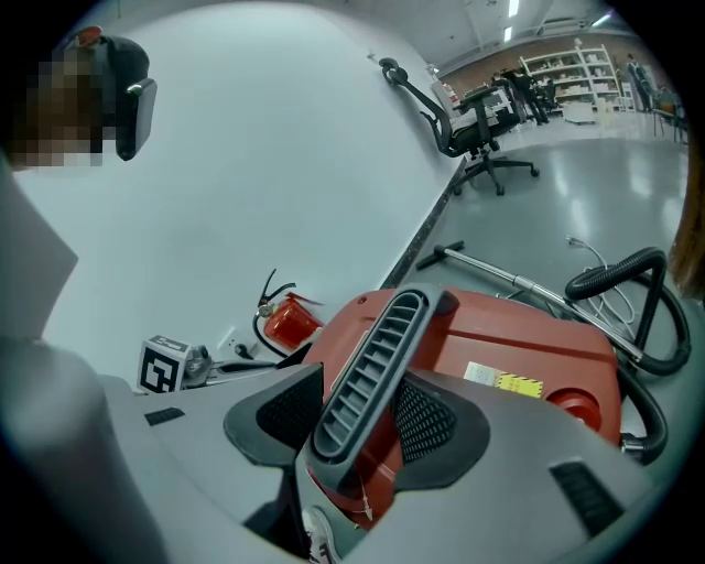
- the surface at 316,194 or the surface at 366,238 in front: the surface at 316,194
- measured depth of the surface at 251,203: 43cm
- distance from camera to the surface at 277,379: 6cm
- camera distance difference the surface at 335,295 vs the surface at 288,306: 21cm
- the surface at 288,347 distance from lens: 44cm
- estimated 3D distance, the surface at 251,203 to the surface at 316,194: 23cm
